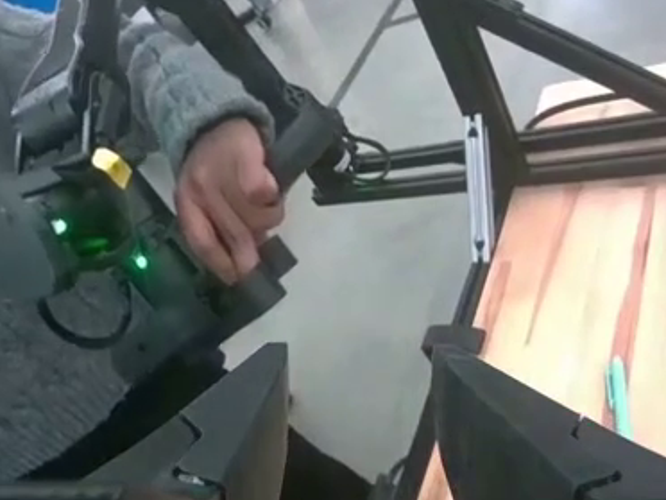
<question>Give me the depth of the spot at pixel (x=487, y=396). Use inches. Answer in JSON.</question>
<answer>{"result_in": 3.2}</answer>
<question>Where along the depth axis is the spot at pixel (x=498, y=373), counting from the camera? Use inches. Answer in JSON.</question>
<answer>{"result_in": 3.6}</answer>
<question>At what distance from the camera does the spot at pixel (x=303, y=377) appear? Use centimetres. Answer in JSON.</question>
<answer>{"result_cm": 179.7}</answer>
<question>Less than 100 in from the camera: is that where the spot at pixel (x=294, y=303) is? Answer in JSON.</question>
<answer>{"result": true}</answer>
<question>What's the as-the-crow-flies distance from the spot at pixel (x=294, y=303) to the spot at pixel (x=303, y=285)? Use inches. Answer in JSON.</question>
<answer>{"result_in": 3.3}</answer>
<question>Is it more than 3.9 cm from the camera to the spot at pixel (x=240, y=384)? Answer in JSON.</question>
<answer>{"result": true}</answer>
